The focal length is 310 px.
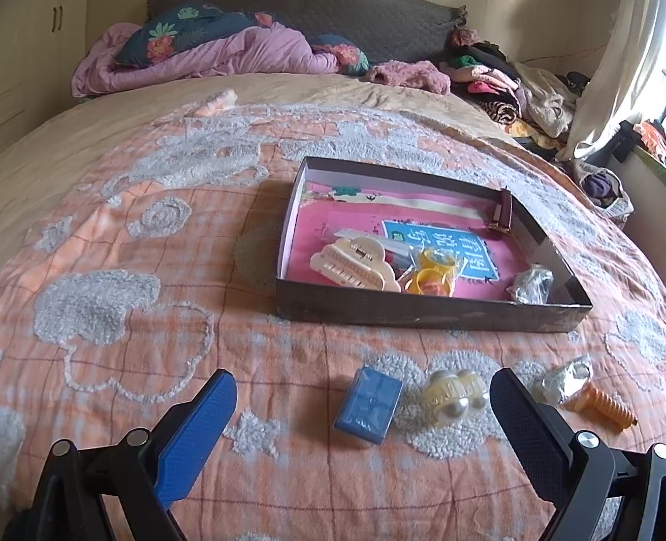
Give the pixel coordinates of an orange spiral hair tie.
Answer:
[598,404]

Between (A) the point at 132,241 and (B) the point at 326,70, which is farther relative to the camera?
(B) the point at 326,70

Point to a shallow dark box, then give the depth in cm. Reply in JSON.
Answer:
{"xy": [428, 315], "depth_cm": 23.0}

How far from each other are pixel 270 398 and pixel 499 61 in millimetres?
2070

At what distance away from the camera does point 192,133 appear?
51.9 cm

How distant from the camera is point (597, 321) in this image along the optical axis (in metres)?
0.27

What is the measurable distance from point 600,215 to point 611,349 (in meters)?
0.47

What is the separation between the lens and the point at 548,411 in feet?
0.23

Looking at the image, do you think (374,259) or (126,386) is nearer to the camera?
(126,386)

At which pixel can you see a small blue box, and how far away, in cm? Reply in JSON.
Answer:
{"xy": [370, 406], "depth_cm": 17.3}

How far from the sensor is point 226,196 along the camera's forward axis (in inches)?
13.73

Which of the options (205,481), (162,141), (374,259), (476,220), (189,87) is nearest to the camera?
(205,481)

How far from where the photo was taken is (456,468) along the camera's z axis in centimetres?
16.2

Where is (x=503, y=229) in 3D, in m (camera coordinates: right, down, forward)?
(0.211, -0.053, 0.347)

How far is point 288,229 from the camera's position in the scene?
0.28 m

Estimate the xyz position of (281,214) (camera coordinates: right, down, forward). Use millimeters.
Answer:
(-57, -61, 337)

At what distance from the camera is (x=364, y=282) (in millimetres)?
242

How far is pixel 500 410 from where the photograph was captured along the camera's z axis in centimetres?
9.1

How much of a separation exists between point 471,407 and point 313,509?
0.12 meters

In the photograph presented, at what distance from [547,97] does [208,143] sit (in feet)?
5.80
